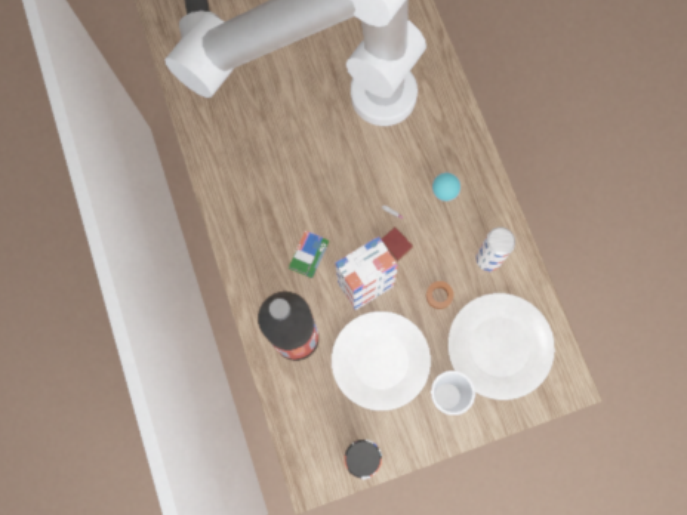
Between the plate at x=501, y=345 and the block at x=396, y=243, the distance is 0.29 meters.
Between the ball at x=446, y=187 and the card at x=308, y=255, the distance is 0.30 meters.
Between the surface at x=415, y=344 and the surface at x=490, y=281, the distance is 0.20 meters.
